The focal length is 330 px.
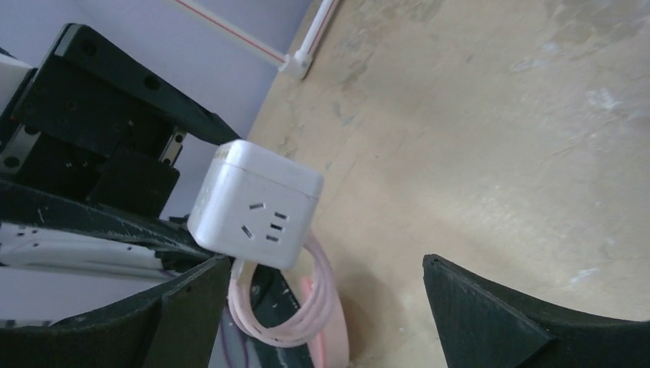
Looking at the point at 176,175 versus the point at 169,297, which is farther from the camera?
the point at 176,175

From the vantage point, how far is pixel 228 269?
4.75 inches

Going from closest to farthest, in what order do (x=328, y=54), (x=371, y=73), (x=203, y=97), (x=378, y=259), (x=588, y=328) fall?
(x=588, y=328) → (x=378, y=259) → (x=371, y=73) → (x=328, y=54) → (x=203, y=97)

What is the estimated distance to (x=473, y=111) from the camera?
13.07 inches

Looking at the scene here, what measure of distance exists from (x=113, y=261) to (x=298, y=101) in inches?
15.67

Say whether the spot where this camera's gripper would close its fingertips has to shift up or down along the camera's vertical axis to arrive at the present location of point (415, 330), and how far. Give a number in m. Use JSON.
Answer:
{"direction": "down", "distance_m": 0.109}

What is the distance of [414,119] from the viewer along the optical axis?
0.390 meters

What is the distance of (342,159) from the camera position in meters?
0.475

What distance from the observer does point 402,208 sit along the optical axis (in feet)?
1.211

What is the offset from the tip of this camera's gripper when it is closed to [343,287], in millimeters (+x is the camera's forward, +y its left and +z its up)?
(260, -16, -95)

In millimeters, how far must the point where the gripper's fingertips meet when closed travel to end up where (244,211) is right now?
48

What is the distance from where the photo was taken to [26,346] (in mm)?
44

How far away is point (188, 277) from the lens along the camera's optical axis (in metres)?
0.098

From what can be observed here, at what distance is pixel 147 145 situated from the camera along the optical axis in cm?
23.2

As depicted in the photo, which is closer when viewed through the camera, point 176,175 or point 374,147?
point 176,175

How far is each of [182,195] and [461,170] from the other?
26.74 inches

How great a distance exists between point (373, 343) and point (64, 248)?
0.425m

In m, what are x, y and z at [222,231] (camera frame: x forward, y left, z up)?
(0.164, 0.054, -0.021)

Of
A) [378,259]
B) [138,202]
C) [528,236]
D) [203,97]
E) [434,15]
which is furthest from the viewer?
[203,97]

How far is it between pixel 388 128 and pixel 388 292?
7.80 inches

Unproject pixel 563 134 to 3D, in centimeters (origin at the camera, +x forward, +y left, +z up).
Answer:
(26.3, -18.6, 4.3)

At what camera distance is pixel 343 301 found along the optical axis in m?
0.400

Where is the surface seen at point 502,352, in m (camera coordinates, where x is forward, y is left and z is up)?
(0.070, -0.036, -0.035)

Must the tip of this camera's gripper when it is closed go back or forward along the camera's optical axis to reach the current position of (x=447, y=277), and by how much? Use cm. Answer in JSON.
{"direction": "back", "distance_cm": 4.4}

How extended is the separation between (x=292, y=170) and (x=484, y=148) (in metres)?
0.215

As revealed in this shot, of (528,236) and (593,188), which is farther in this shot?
(528,236)

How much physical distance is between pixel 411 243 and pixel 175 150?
0.240 metres
